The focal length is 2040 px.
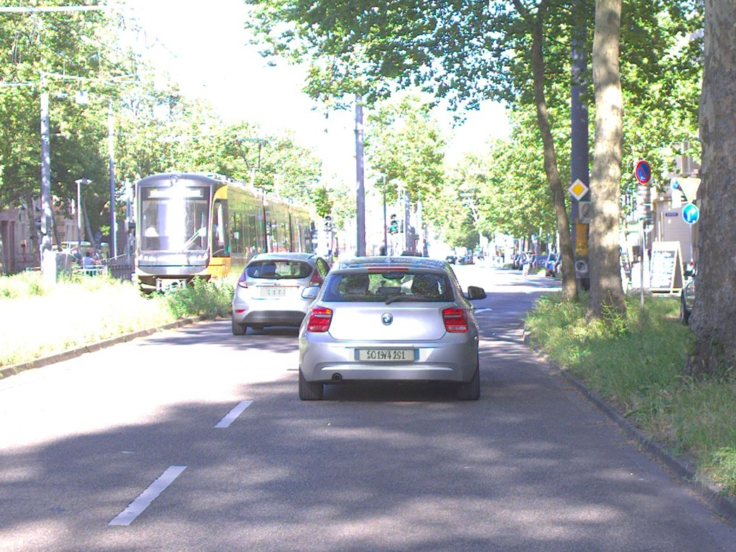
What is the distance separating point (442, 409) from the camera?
63.7 feet

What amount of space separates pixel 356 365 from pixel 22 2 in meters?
44.7

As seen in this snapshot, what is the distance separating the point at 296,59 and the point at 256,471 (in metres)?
50.1

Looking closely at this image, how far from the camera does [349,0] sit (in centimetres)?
3918

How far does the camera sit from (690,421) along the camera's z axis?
1528cm

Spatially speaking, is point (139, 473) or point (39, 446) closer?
point (139, 473)

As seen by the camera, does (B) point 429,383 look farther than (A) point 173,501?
Yes

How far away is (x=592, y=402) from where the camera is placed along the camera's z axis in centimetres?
2041

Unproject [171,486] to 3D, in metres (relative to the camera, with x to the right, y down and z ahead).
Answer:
(-1.26, 1.34, 13.18)

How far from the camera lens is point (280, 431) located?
17.3m

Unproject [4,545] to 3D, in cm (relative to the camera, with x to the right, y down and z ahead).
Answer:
(-186, 137, 1051)

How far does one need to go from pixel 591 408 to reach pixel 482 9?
77.0 ft

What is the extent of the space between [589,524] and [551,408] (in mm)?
8168

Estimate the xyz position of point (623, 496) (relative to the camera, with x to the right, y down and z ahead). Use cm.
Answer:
(160, 137, 1270)

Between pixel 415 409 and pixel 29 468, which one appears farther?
pixel 415 409

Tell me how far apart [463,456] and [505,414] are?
3.95 metres

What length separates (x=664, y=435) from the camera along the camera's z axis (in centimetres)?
1554

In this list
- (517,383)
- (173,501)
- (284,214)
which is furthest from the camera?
(284,214)

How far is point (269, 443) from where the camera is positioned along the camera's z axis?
1607 cm

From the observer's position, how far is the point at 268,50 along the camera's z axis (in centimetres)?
6305

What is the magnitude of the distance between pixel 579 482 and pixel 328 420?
18.0 feet

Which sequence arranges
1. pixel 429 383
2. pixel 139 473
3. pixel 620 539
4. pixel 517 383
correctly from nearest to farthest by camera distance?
1. pixel 620 539
2. pixel 139 473
3. pixel 429 383
4. pixel 517 383

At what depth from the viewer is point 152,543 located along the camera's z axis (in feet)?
35.0
